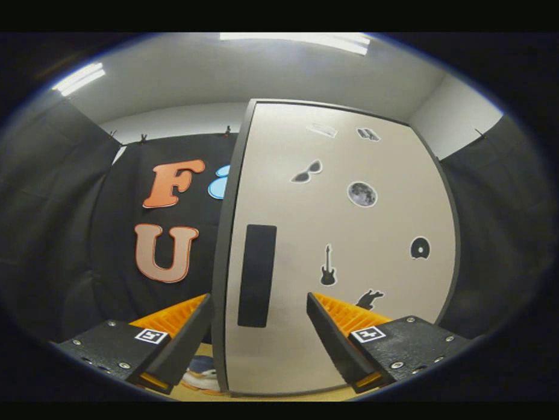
Let's figure out how wide the handle is. 0.038 metres
Please tell me the depth of the handle as seen from the camera. That's 0.230 metres.
What is the Euclidean distance between the handle at (x=257, y=274) and the door at (x=354, y=254)? 0.132 metres or so.
